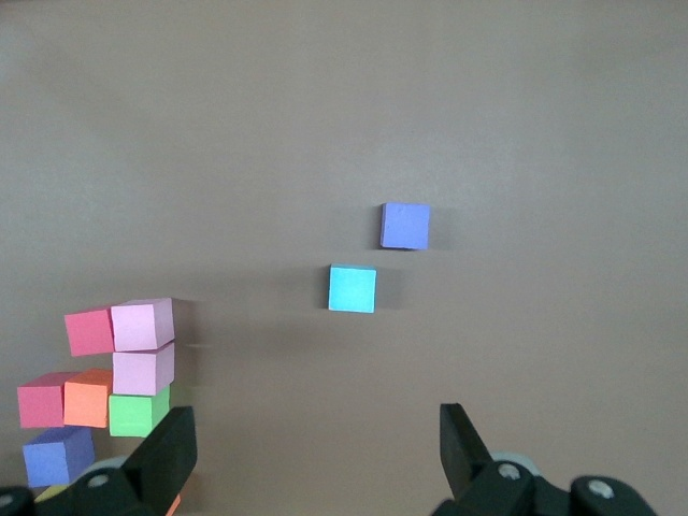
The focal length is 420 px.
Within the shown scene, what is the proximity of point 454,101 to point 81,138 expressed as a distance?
54.6 cm

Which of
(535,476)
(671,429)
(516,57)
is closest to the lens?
(535,476)

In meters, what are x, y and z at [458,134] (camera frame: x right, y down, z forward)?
(0.162, -0.181, 0.599)

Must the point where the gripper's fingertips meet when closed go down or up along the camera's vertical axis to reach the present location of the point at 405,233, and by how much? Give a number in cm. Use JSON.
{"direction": "up", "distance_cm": 9.4}

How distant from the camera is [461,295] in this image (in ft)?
2.026

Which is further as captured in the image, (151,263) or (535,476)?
(151,263)

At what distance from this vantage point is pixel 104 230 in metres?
0.615

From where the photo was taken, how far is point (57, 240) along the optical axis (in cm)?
61.7

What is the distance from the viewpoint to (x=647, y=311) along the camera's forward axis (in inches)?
24.27

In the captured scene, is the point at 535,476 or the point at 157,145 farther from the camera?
the point at 157,145

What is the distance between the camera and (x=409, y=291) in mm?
618

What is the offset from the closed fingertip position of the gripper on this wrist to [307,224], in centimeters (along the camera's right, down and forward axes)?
(-4.5, -11.2, 44.8)

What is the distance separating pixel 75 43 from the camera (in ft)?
1.943

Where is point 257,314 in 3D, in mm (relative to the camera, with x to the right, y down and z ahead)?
(-133, 82, 623)

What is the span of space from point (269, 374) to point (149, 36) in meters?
0.524

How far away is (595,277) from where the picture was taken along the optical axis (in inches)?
24.14

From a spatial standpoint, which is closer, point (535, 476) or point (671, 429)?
point (535, 476)

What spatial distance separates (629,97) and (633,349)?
37.2 cm

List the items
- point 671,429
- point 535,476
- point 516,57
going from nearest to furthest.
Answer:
1. point 535,476
2. point 516,57
3. point 671,429

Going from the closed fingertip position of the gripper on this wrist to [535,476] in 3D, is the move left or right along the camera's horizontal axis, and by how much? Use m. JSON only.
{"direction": "right", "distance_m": 0.060}

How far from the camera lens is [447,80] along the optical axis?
593mm

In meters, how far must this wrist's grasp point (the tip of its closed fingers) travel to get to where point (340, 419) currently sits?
0.507

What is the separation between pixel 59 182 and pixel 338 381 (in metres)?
0.509

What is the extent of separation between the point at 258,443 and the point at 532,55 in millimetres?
704

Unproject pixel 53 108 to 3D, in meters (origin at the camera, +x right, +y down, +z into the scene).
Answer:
(-0.427, -0.221, 0.600)

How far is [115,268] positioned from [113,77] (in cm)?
27.7

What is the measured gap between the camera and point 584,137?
597 millimetres
